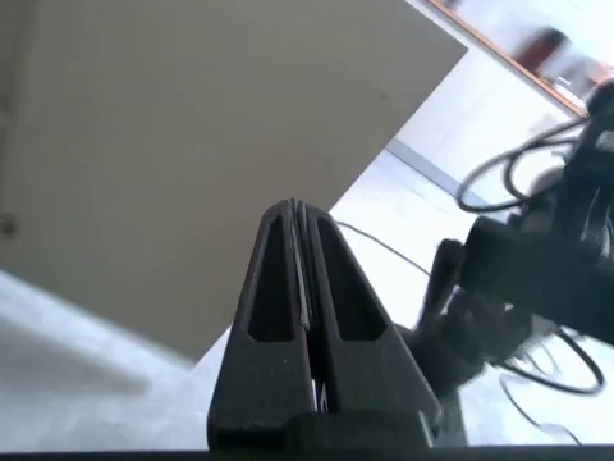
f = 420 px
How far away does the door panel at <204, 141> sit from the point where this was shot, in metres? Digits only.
0.456
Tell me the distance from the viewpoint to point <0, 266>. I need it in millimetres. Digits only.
559
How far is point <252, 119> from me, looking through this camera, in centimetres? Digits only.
43.3
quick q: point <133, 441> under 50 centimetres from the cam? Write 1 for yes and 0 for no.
0
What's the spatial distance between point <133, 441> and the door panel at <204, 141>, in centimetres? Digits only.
53.1
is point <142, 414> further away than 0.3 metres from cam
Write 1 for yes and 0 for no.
1
